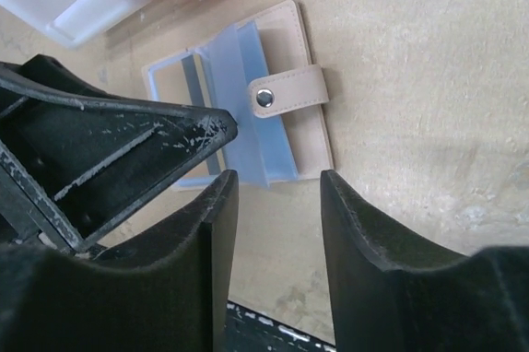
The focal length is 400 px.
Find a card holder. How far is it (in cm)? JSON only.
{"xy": [247, 75], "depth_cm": 23.4}
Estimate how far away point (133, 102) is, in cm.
17.5
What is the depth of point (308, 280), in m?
0.261
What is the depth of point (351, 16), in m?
0.212
